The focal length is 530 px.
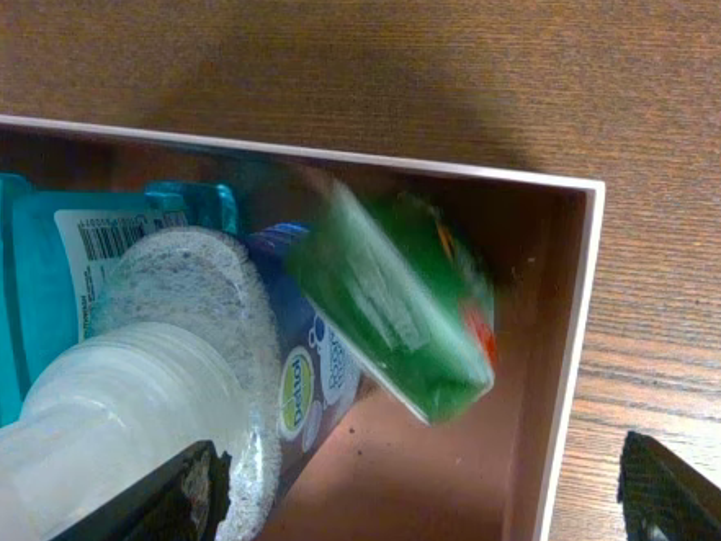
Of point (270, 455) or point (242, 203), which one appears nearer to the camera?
point (270, 455)

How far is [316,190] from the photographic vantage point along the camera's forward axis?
0.718ft

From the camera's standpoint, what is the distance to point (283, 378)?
130 millimetres

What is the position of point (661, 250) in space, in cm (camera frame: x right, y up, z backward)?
(11.2, 0.7, -18.9)

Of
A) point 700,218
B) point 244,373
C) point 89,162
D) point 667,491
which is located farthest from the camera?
point 89,162

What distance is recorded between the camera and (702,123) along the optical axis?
0.18 m

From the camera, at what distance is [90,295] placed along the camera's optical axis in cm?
14.4

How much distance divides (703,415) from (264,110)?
212 mm

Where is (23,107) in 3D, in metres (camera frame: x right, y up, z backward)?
(-0.153, 0.074, -0.252)

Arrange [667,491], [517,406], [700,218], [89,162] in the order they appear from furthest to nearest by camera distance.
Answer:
[89,162] → [517,406] → [700,218] → [667,491]

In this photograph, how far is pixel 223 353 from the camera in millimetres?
121

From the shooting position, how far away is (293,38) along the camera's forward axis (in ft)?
0.71

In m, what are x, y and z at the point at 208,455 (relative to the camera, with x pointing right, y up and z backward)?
(-0.026, -0.031, -0.091)

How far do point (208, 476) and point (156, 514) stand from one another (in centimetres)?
1.8

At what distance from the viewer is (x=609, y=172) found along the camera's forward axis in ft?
0.63

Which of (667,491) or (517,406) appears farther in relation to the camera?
(517,406)

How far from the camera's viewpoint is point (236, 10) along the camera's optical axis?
0.22 meters

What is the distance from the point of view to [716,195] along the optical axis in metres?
0.18

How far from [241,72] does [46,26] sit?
0.312ft

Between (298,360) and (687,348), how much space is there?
149 millimetres

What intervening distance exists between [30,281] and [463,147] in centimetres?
14.7

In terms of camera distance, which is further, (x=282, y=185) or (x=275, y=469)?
(x=282, y=185)

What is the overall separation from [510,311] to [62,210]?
0.15 meters
